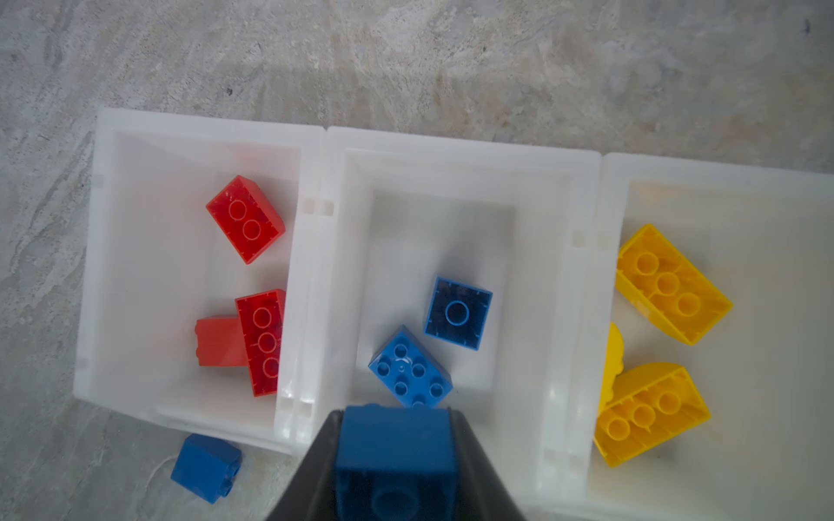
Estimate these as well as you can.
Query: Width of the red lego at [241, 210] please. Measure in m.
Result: about 0.036 m
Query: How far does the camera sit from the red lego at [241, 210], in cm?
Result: about 20.1 cm
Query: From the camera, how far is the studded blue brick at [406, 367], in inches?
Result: about 7.5 in
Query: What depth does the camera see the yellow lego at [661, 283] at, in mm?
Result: about 176 mm
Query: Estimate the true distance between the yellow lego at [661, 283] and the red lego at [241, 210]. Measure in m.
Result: about 0.272 m
